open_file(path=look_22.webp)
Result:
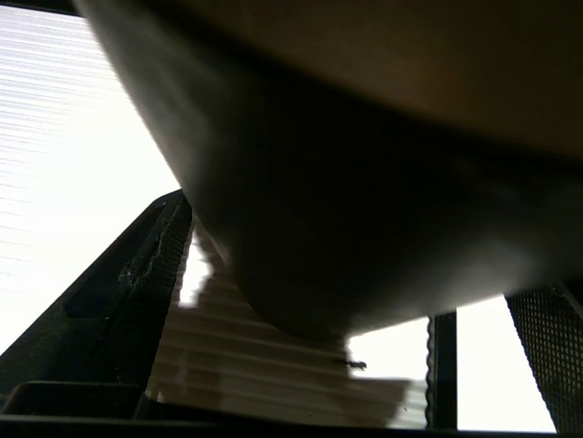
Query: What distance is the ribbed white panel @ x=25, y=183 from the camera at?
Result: about 14.1cm
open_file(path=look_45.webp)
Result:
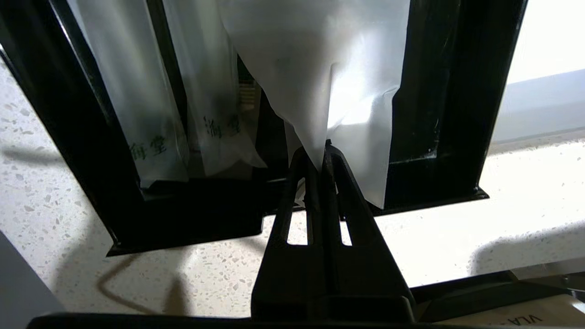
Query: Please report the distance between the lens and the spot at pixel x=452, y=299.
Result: about 40.2cm
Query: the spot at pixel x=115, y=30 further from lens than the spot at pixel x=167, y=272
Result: nope
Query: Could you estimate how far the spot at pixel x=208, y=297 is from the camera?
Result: about 25.9cm
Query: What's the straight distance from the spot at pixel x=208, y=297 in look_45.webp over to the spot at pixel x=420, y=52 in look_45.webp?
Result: about 24.7cm
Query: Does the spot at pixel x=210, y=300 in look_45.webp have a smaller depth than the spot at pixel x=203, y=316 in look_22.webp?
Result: nope
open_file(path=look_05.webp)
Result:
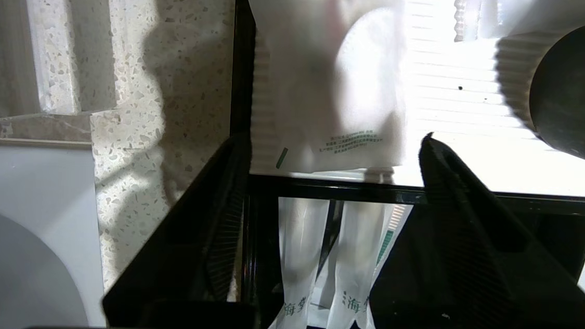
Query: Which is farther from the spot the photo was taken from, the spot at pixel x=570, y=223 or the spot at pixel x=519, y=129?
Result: the spot at pixel x=570, y=223
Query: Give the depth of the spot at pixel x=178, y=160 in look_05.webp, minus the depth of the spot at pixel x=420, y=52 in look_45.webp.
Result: 6.4cm
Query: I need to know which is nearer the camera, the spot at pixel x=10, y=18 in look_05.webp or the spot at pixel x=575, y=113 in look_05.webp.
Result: the spot at pixel x=575, y=113 in look_05.webp
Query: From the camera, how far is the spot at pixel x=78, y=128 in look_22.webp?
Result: about 15.1cm
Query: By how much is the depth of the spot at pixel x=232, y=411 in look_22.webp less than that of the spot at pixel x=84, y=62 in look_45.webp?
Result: 3.3cm
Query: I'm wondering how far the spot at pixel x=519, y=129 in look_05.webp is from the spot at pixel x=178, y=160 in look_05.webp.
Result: about 19.7cm
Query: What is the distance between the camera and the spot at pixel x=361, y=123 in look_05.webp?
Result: about 14.6cm
